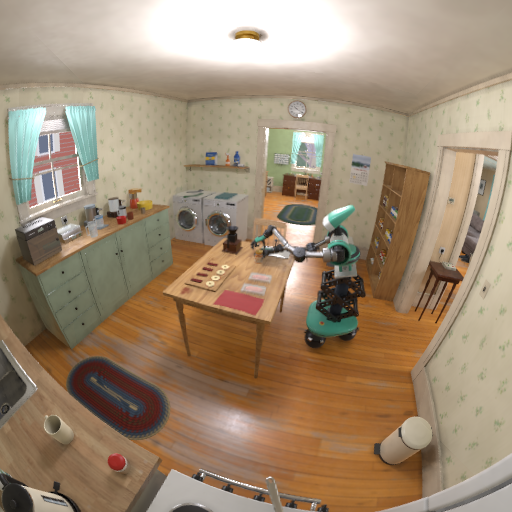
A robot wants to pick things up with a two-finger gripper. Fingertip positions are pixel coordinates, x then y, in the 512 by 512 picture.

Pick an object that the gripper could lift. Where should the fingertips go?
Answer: [[113, 473], [125, 455]]

